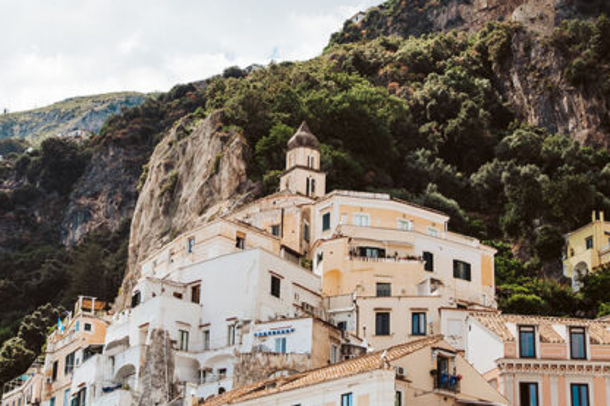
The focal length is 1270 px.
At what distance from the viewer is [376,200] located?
6866 cm

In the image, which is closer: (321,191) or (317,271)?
(317,271)

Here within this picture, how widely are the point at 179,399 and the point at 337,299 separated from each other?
12217 mm

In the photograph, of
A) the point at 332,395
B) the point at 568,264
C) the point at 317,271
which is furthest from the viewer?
the point at 568,264

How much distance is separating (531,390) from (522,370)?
2.58 feet

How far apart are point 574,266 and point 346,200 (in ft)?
53.6

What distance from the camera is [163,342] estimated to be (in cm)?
5430

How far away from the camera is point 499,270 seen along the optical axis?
72.8 m

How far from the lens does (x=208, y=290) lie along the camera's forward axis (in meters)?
58.4

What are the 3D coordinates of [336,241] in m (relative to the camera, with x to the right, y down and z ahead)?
(1.59, 1.93, 64.65)

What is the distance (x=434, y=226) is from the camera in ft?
228

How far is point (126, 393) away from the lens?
53.8m

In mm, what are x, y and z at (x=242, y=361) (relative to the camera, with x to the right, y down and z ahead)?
(-2452, 6195, 50085)

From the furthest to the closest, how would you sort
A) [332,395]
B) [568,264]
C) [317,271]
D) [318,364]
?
[568,264], [317,271], [318,364], [332,395]

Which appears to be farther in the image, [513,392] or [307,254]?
[307,254]

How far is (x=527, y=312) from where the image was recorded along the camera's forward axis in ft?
216

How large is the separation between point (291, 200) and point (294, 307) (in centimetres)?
1484

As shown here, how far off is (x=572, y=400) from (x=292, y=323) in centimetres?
1263

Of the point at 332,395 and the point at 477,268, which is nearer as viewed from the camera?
the point at 332,395

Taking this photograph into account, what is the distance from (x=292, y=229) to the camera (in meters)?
71.4

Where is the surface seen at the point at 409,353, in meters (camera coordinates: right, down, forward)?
(3.44, 4.96, 42.20)

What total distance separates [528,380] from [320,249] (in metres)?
21.2

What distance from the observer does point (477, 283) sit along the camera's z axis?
220 feet
